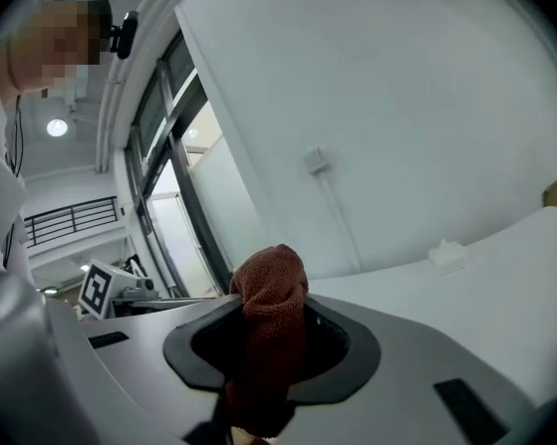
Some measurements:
### From where this photo was taken, how far away is the cloth at <271, 287>? Tell me briefly.
Approximately 0.090 m.

### From where this photo was taken, how far away is the spot at pixel <292, 222>? Tell me briefly.
Approximately 0.707 m.

### From where this photo was taken, how far away is the spot at pixel <365, 289>? Tell me briefly.
Approximately 0.469 m.

### From where this photo was taken, how far away is the spot at pixel <284, 94>? Tell me briefly.
Approximately 0.555 m.

### From where this photo was taken, how far away is the spot at pixel <290, 319>? Tell me briefly.
Approximately 0.080 m.

### From where this photo was taken, how far away is the spot at pixel <381, 260>? Tell me briefly.
Approximately 0.550 m.

